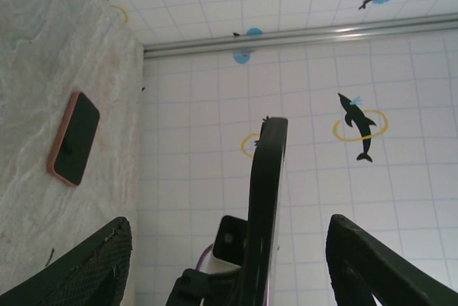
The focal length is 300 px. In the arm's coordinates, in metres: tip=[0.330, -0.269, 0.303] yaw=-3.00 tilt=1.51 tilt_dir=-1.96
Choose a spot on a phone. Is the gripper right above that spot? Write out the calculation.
Phone: at (264, 197)
Where the gripper would land: left of the image
Offset right in the image ~ -0.003 m
Offset up in the image ~ 0.010 m
Image right, in the arm's axes = (cos(yaw), sin(yaw)) = (cos(-3.00), sin(-3.00)) = (-0.990, -0.141)
Image up, in the arm's axes = (-sin(yaw), cos(yaw)) = (0.141, -0.990)
Move = offset right * image right + offset up * image up = -0.003 * (-0.990, -0.141) + 0.010 * (0.141, -0.990) = (0.004, -0.009) m
New position = tip + move = (0.330, -0.269) + (0.004, -0.009) = (0.334, -0.278) m
Length of the move = sqrt(0.004**2 + (-0.009)**2) = 0.010 m
Lined up (within 0.02 m)? 0.010 < 0.02, so yes
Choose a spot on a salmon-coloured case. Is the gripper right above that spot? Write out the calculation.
Salmon-coloured case: at (74, 138)
Where the gripper would land: left of the image
Offset right in the image ~ 0.271 m
Offset up in the image ~ 0.216 m
Image right, in the arm's axes = (cos(yaw), sin(yaw)) = (cos(-3.00), sin(-3.00)) = (-0.990, -0.141)
Image up, in the arm's axes = (-sin(yaw), cos(yaw)) = (0.141, -0.990)
Move = offset right * image right + offset up * image up = 0.271 * (-0.990, -0.141) + 0.216 * (0.141, -0.990) = (-0.238, -0.252) m
New position = tip + move = (0.330, -0.269) + (-0.238, -0.252) = (0.092, -0.521) m
Length of the move = sqrt((-0.238)**2 + (-0.252)**2) = 0.347 m
Lined up (within 0.02 m)? 0.347 >= 0.02, so no
